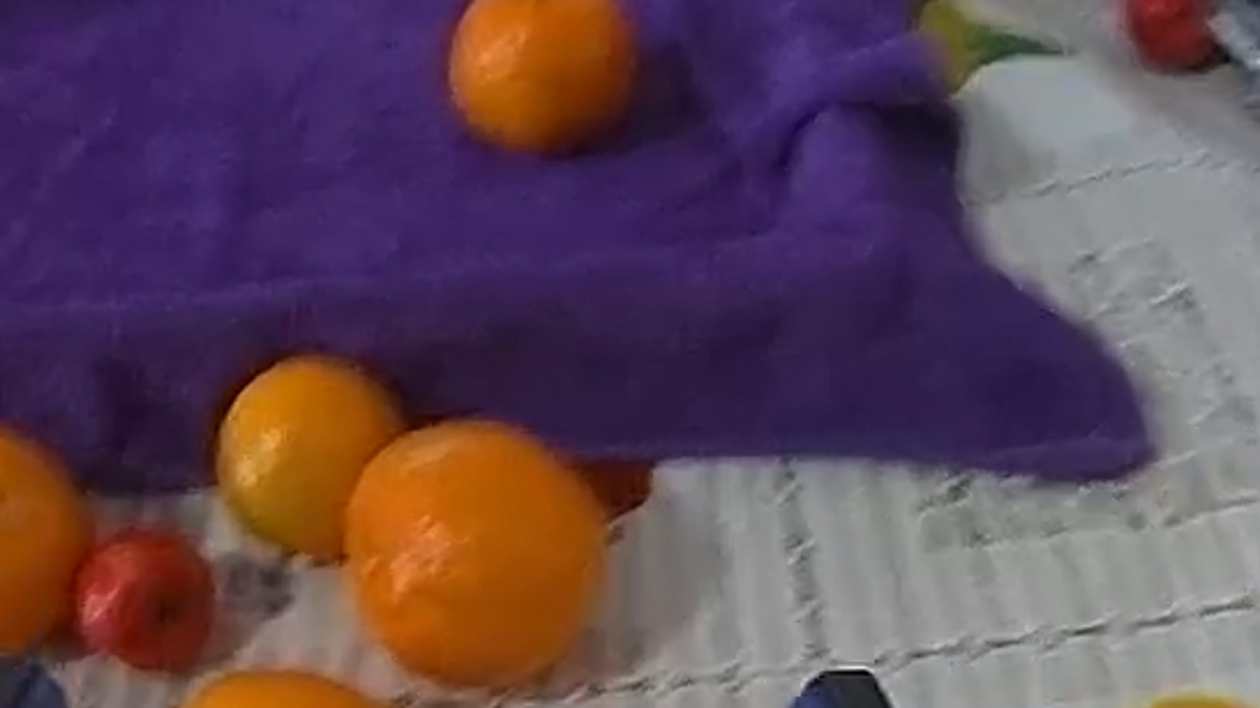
the small red fruit at (x=144, y=596) physical width = 24 millimeters
front-most of the small red fruit at (x=144, y=596), the purple towel = The small red fruit
direct distance the purple towel at (x=169, y=139)–the small red fruit at (x=144, y=596) = 159 millimeters
